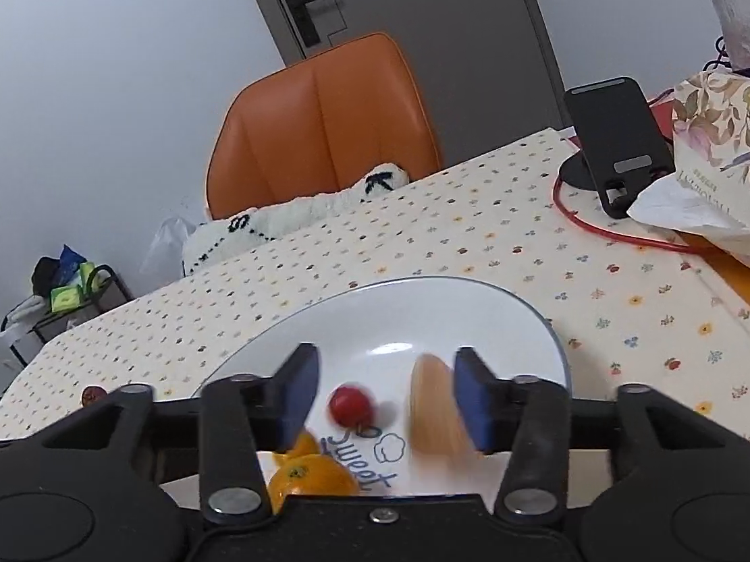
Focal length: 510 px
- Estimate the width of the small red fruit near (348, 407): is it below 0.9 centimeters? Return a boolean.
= False
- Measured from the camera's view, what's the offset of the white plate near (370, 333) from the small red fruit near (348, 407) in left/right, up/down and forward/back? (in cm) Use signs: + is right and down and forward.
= 0.9, -2.7, 5.2
